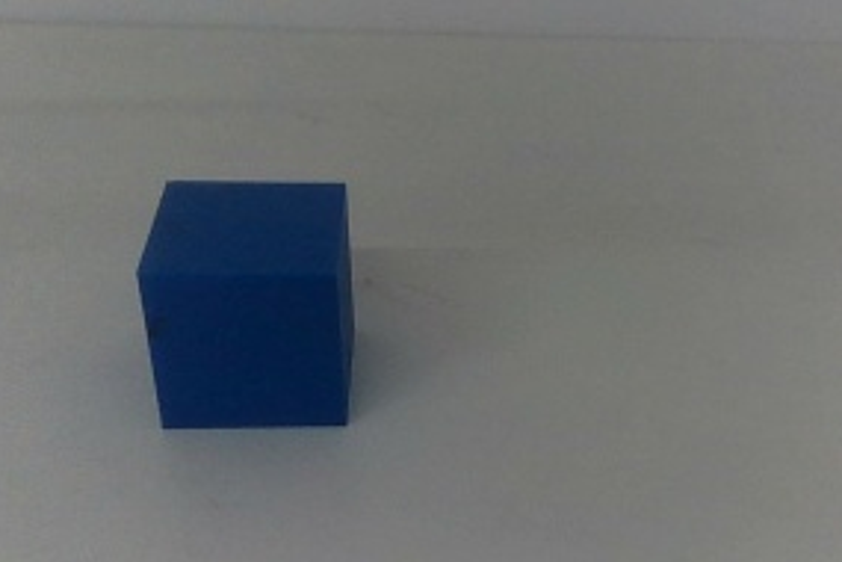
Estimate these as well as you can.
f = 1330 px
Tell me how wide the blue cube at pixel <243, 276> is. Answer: It's about 54 mm across.
